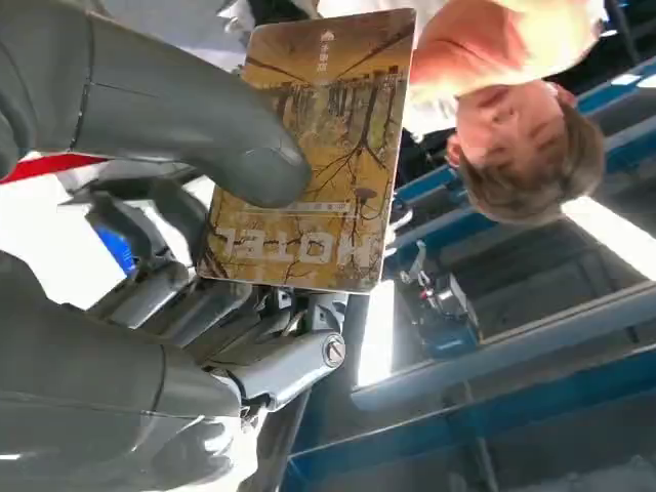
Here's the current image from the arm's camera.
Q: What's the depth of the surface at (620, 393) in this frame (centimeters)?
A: 197.6 cm.
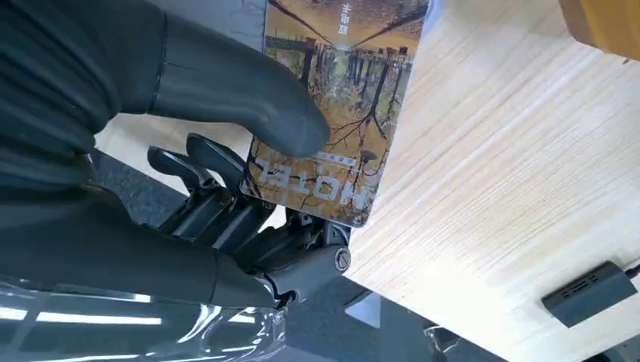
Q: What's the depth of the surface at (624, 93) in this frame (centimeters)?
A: 16.2 cm.
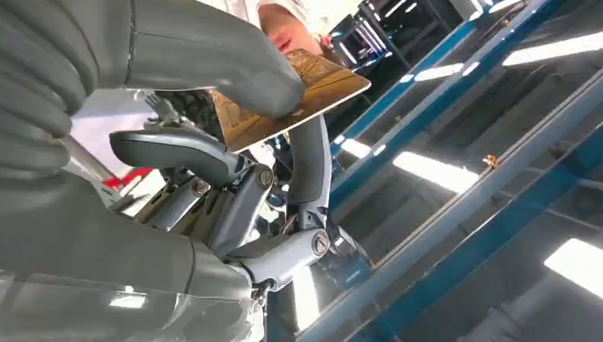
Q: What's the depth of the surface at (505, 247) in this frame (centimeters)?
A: 210.2 cm.
